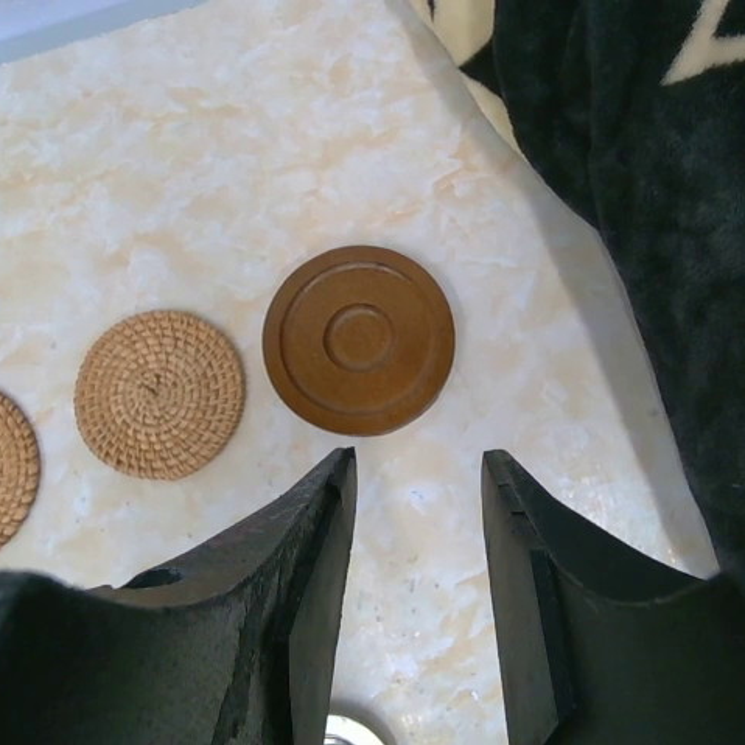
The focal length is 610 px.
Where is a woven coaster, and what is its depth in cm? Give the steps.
Location: (159, 389)
Opposite edges: (75, 395), (243, 395)
Span in pixels = 243 − 75 = 168 px
Physical span ≈ 9.9 cm
Depth = focal length × physical span / span in pixels = 610 × 9.9 / 168 = 35.9 cm
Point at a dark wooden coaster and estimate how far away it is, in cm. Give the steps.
Location: (360, 325)
Opposite edges: (263, 340), (453, 340)
Span in pixels = 453 − 263 = 190 px
Physical span ≈ 10.7 cm
Depth = focal length × physical span / span in pixels = 610 × 10.7 / 190 = 34.4 cm
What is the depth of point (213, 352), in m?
0.351
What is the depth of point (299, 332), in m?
0.345
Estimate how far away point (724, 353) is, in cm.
24.1
